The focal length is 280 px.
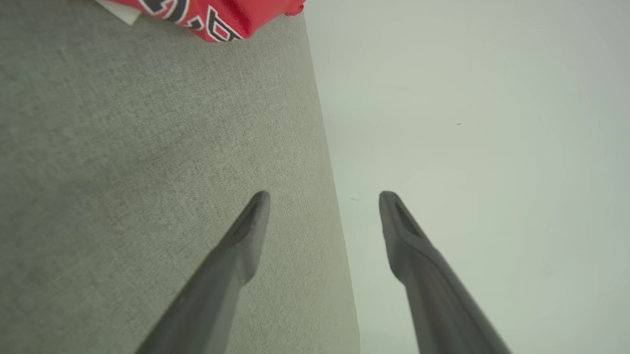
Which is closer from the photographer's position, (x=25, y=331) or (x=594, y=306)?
(x=25, y=331)

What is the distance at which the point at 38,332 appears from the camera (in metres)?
0.087

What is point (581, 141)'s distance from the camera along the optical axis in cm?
49.9

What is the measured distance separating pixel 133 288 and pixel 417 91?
0.534 meters

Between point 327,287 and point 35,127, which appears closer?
point 35,127

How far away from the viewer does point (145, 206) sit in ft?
0.395

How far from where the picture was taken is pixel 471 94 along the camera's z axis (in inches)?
19.88

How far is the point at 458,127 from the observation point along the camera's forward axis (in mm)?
541

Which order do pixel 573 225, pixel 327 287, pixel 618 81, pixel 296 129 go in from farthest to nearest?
1. pixel 573 225
2. pixel 618 81
3. pixel 327 287
4. pixel 296 129

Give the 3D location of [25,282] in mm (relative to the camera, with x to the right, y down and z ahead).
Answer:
(-92, 33, 84)

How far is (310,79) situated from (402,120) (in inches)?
11.49

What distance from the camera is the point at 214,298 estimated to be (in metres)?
0.065

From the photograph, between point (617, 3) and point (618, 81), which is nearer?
point (617, 3)

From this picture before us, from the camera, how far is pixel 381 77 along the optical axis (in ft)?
1.719

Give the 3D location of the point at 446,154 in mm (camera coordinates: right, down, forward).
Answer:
(277, -48, 574)

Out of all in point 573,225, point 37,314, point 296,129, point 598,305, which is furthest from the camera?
point 598,305

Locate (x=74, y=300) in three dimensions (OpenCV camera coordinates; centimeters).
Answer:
(-8.6, 4.4, 9.7)

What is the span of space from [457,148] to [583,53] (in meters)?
0.254

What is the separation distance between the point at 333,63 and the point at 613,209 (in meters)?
0.670

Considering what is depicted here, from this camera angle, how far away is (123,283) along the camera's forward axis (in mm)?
113

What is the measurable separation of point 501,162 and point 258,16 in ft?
1.952

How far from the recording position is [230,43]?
171 millimetres

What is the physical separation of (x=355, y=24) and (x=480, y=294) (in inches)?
29.91
